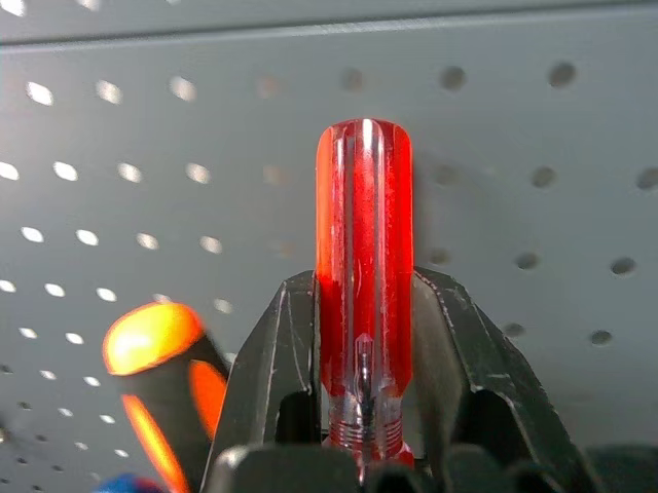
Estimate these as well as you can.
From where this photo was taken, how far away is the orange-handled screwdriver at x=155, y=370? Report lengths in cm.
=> 10.0cm
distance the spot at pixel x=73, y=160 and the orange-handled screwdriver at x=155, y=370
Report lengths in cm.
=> 9.3cm
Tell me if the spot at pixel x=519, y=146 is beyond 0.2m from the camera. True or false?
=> false
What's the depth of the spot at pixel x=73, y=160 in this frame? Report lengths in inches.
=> 5.8in
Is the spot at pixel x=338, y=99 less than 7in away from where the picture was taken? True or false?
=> true
